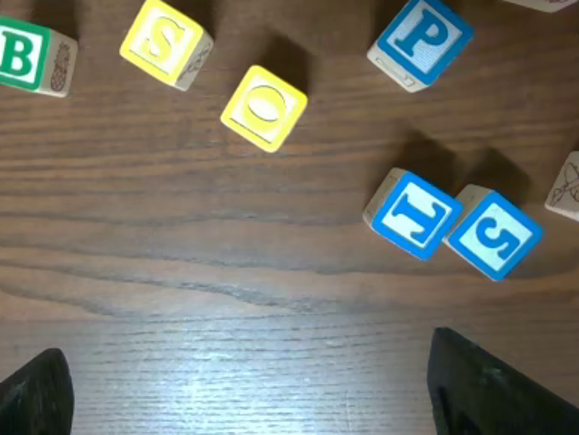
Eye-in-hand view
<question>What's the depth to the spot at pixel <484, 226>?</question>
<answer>220 millimeters</answer>
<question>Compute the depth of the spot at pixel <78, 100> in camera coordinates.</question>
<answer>244 millimeters</answer>
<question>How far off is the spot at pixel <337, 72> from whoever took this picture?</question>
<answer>240 millimeters</answer>
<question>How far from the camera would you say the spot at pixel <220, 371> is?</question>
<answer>265 millimeters</answer>
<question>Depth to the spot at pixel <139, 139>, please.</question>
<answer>246 millimeters</answer>
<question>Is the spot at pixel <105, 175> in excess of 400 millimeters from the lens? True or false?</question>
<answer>false</answer>
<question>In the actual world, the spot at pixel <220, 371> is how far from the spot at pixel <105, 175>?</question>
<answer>123 millimeters</answer>
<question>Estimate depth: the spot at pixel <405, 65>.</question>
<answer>210 millimeters</answer>
